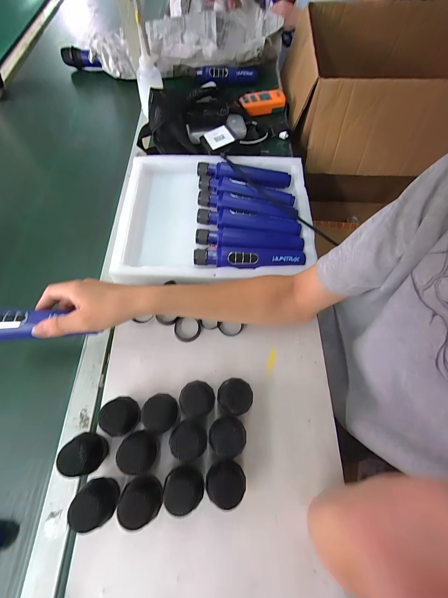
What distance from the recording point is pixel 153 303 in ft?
1.007

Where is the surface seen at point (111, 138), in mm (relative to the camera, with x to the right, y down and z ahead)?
(-374, -534, 805)

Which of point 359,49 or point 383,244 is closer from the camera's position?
point 383,244

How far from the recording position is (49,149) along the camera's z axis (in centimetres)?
74.9

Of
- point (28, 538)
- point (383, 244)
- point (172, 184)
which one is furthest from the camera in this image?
point (172, 184)

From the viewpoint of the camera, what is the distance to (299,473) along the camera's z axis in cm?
32.0

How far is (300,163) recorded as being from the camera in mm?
510

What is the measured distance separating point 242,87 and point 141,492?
935 mm

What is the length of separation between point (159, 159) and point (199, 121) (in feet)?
0.551

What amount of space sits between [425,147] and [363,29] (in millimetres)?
355

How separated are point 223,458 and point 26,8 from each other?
2.527 metres

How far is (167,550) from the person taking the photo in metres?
0.296

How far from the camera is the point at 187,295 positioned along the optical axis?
1.067 feet

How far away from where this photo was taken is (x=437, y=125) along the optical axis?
0.628m

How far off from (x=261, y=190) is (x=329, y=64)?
19.39 inches

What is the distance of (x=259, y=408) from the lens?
373 mm

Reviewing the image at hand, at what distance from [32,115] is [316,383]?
1052 mm

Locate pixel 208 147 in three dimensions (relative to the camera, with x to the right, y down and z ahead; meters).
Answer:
(-0.035, -0.334, 0.532)

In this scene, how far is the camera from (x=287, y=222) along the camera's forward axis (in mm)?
448

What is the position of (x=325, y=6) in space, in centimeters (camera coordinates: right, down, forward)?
(28.6, -82.0, 68.0)

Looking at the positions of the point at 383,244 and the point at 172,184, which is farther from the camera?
the point at 172,184

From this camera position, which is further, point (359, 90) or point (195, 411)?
point (359, 90)

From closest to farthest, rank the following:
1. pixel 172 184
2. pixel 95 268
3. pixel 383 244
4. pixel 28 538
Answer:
pixel 383 244
pixel 28 538
pixel 172 184
pixel 95 268
